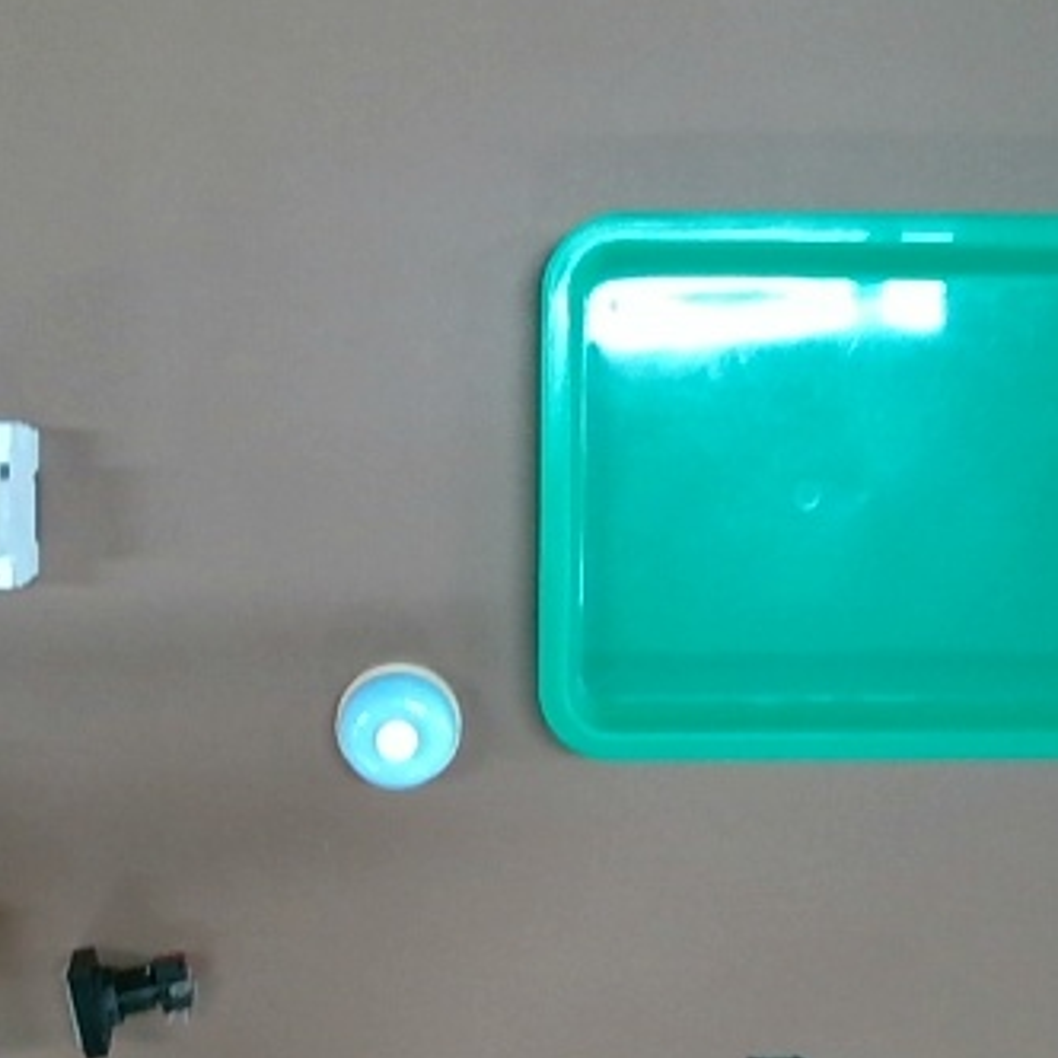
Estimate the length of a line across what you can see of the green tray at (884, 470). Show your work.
Actual size ~ 26.1 cm
Edge pixels: (887, 218), (887, 756)
Apparent size = 756 - 218 = 538 px
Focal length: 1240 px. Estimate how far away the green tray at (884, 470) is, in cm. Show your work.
Depth = focal length * actual size / apparent size = 1240 * 26.1 / 538 = 60.2 cm
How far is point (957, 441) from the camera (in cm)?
62.1
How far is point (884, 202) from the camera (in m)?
0.602
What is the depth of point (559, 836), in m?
0.656
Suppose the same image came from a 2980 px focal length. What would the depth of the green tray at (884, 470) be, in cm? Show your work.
Depth = focal length * actual size / apparent size = 2980 * 26.1 / 538 = 144.6 cm
